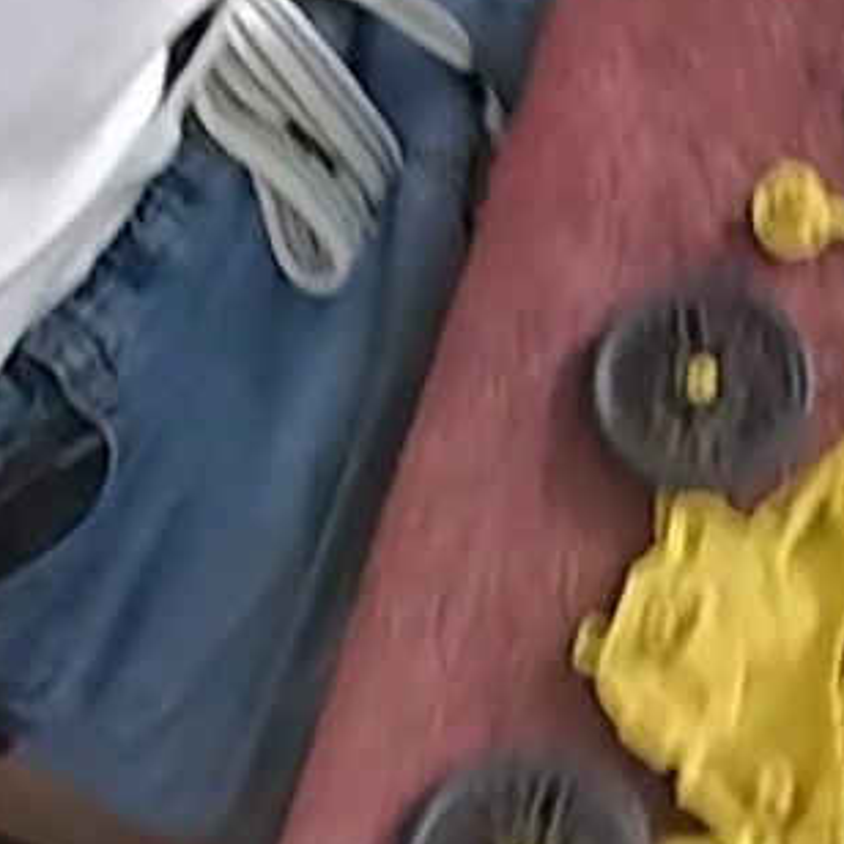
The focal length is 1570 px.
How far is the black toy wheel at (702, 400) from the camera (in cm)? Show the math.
Opposite edges: (588, 386), (814, 386)
True size ≈ 3.8 cm
Size in pixels = 814 − 588 = 226 px
Distance = focal length × true size / size in pixels = 1570 × 3.8 / 226 = 26.4 cm
